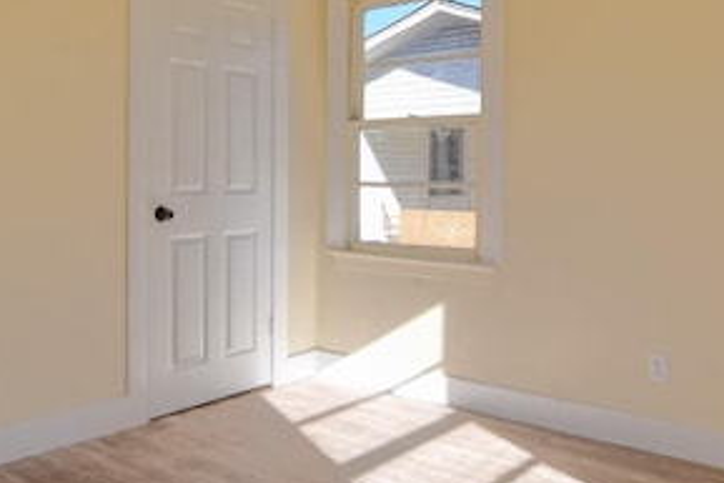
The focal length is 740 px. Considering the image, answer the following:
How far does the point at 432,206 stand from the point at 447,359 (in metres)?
0.77

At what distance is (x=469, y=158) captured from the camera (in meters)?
3.72

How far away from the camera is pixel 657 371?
3.23 metres

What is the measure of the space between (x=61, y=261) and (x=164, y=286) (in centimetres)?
55

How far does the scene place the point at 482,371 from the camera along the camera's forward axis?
3.69m

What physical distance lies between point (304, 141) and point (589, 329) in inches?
69.7

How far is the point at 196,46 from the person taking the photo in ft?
11.4

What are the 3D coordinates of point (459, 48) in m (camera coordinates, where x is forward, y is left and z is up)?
(3.69, -0.49, 0.98)

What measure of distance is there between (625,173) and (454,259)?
956 mm

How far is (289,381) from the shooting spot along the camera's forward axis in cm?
414

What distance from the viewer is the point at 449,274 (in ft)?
12.2

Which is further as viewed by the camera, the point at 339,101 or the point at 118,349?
the point at 339,101

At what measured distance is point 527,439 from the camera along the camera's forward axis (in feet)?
11.0

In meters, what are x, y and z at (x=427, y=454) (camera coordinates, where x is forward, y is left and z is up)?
(3.16, -0.26, -0.86)

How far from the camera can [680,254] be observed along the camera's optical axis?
10.3 ft

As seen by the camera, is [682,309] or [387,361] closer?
[682,309]

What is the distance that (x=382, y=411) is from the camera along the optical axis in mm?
3696

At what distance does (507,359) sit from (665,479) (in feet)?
2.80

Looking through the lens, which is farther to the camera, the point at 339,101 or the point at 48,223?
the point at 339,101

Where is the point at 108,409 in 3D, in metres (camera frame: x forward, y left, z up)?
(3.24, 1.11, -0.73)

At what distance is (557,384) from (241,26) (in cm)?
230
